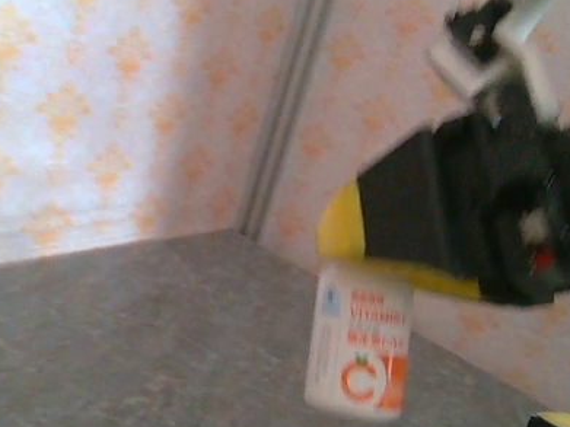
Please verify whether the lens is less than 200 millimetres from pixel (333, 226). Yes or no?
No
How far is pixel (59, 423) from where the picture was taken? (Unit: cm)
37.7 centimetres
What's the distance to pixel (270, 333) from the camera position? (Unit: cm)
58.8 centimetres
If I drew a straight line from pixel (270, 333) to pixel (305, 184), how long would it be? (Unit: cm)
29.4 centimetres
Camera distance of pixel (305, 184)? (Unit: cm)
82.8 centimetres
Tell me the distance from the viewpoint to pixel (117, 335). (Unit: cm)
49.7 centimetres
